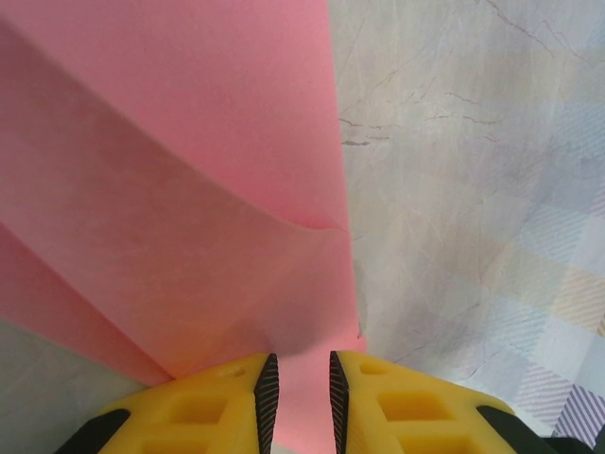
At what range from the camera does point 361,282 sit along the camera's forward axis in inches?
4.24

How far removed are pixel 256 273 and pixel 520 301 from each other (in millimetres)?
205

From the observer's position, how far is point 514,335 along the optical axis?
0.779 ft

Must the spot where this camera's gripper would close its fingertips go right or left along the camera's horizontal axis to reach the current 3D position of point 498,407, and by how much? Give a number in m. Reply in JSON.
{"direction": "right", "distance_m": 0.033}

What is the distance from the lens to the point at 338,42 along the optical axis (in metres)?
0.076

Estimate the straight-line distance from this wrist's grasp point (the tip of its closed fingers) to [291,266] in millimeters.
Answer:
28

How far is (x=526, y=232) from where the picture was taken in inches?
7.44

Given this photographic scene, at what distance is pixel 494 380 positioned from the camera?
240mm

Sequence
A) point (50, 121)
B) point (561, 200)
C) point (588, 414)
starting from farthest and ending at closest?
1. point (588, 414)
2. point (561, 200)
3. point (50, 121)

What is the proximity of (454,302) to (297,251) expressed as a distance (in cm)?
10.2

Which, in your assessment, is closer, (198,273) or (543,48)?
(198,273)

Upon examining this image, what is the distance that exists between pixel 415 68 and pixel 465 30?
2.4cm

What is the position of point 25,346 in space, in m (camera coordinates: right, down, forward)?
(-0.041, 0.018, 0.056)

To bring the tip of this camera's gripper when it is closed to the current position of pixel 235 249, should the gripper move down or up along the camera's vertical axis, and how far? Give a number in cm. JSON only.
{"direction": "up", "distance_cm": 3.1}

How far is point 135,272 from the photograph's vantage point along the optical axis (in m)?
0.063

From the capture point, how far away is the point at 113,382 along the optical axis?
2.63 inches

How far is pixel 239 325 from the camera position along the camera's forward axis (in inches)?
3.18

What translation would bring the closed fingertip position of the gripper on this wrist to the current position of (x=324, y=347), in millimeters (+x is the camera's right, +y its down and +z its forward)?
(7, -2, 10)

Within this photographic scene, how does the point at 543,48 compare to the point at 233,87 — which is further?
the point at 543,48

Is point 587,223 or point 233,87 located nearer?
point 233,87

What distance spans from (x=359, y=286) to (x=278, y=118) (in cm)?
5.6

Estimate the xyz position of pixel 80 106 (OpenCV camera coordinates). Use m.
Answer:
(-0.030, -0.017, 0.051)

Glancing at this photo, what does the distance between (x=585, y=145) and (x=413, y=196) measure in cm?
16.9

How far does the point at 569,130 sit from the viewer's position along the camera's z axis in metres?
0.186

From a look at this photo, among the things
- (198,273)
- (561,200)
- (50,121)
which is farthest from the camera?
(561,200)

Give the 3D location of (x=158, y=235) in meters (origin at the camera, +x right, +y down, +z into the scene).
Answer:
(-0.024, 0.001, 0.063)

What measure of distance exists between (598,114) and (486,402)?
0.223 metres
